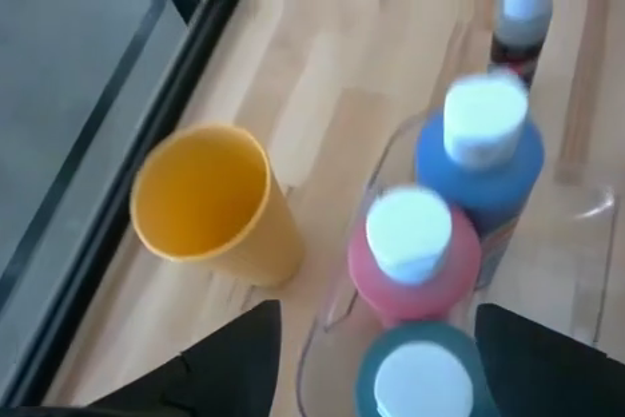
Prompt: To drag a selection box from the center of the teal bottle at (424,393) to the center of the pink bottle at (413,261) in top-origin pixel coordinates, would the y displacement be positive or negative?
Response: negative

Prompt: In OpenGL-style texture coordinates with v = 0 at the bottom of the image, which has the greater v, the blue bottle at (484,153) or the pink bottle at (413,261)?
Response: the blue bottle

